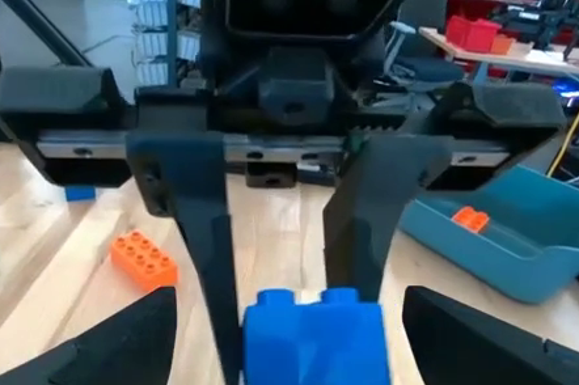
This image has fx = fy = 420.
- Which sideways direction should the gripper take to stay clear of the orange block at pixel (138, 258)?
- Right.
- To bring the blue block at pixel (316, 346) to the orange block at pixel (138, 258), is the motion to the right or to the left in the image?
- Left.
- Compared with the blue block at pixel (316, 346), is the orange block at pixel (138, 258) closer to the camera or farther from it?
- Farther.
